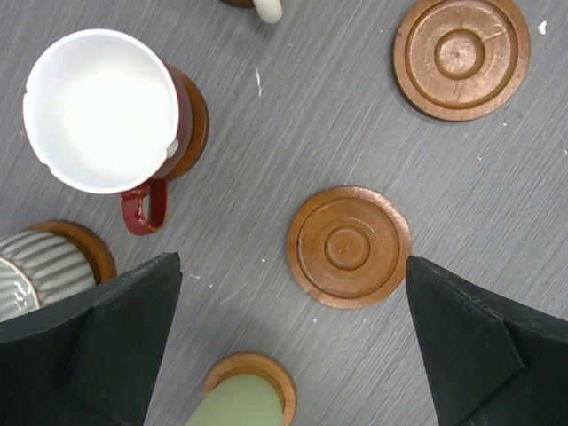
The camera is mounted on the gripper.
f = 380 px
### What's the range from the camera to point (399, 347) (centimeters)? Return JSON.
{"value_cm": 34.7}

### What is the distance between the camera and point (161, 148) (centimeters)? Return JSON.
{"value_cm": 26.9}

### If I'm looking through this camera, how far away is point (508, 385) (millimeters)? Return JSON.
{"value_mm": 76}

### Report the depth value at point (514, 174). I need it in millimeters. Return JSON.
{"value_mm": 321}

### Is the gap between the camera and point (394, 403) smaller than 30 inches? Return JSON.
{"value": true}

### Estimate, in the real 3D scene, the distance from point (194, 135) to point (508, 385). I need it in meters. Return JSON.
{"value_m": 0.308}

